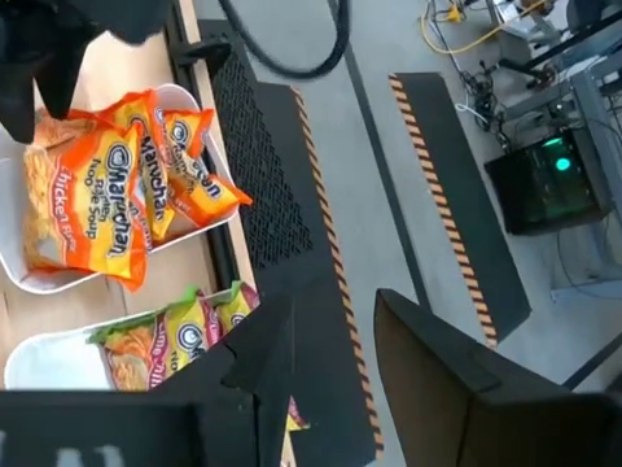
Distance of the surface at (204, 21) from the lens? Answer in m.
0.86 m

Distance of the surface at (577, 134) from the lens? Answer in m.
2.11 m

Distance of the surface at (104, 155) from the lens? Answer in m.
0.32 m

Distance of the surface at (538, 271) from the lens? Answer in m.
2.44 m

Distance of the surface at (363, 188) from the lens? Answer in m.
1.83 m

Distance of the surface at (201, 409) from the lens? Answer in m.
0.04 m

